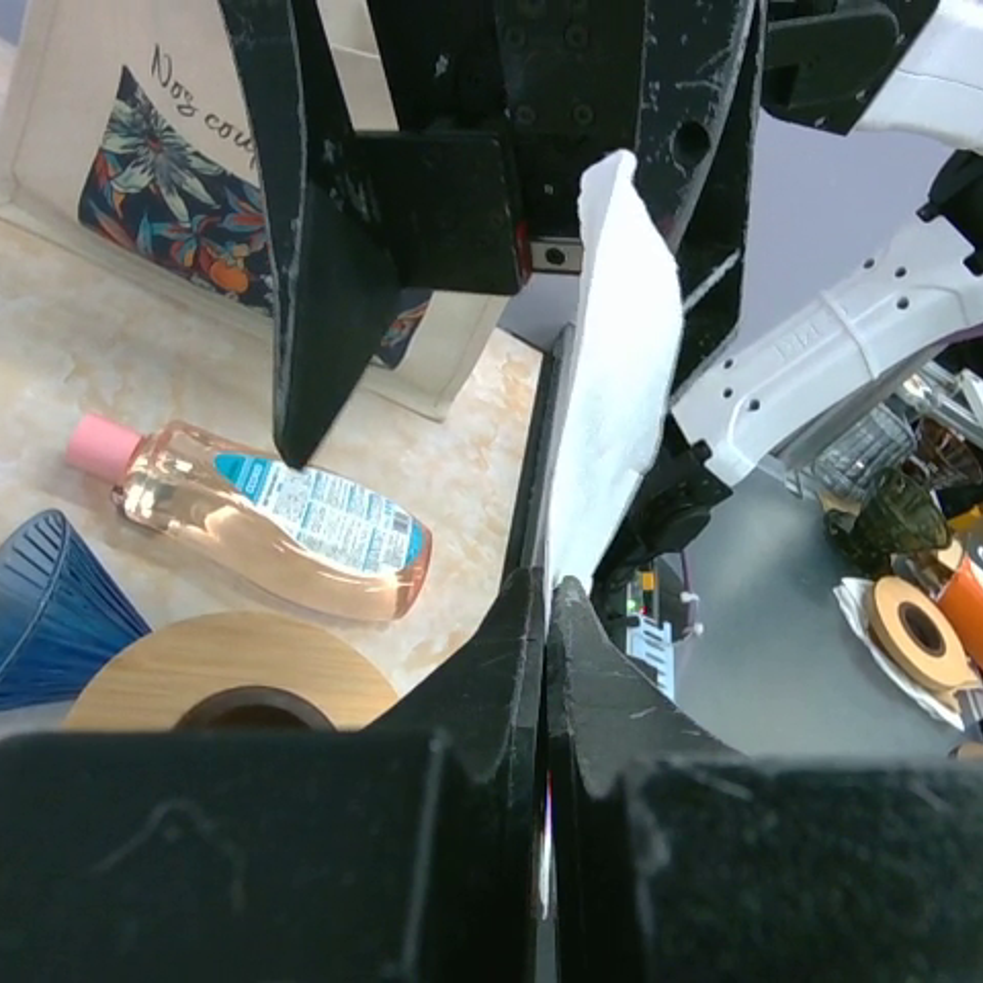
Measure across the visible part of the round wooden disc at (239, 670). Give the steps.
Physical size ≈ 9.4 cm
Edge pixels: (98, 672), (377, 669)
Size in the image = √((377 − 98)² + (672 − 669)²) = 279 px
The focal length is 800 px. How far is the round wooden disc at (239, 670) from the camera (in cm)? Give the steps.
Distance = focal length × physical size / size in the image = 800 × 9.4 / 279 = 27.0 cm
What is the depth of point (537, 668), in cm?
9.9
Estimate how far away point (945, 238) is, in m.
0.453
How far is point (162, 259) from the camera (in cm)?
53.0
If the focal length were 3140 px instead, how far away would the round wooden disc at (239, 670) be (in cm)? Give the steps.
Distance = focal length × physical size / size in the image = 3140 × 9.4 / 279 = 105.8 cm
